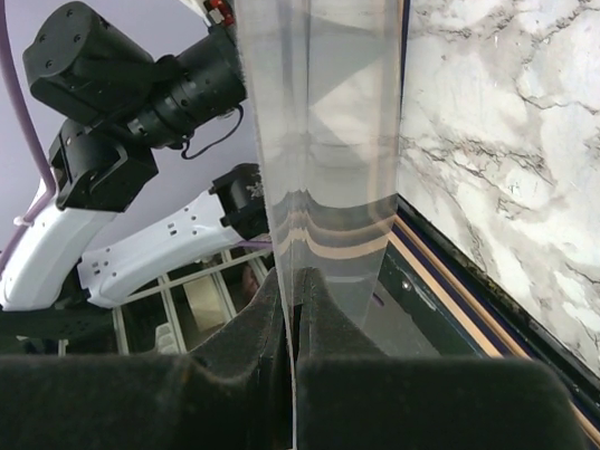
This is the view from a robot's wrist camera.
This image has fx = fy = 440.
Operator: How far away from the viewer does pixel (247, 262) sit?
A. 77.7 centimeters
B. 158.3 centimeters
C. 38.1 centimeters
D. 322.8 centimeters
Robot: D
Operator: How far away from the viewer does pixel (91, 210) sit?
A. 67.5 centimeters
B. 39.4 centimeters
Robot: B
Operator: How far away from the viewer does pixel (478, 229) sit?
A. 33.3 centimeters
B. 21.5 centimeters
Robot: A
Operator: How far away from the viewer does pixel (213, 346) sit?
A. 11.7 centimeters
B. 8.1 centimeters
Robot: B
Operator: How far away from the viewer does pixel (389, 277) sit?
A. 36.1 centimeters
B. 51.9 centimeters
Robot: B
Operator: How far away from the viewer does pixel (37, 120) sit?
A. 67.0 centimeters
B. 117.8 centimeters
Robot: A
